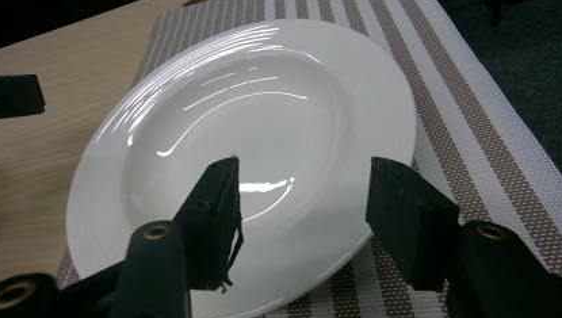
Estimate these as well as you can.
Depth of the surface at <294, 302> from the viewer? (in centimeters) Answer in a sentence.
Along the camera's viewing axis, the surface at <294, 302> is 14.4 cm out.
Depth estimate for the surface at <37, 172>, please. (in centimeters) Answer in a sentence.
The estimated depth of the surface at <37, 172> from the camera is 27.3 cm.
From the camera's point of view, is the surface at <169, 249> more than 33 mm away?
Yes
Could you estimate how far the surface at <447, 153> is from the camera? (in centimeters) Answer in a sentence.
The surface at <447, 153> has a depth from the camera of 16.4 cm.
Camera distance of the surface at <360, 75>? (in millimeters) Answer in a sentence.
Along the camera's viewing axis, the surface at <360, 75> is 178 mm out.
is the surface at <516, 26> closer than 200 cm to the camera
Yes
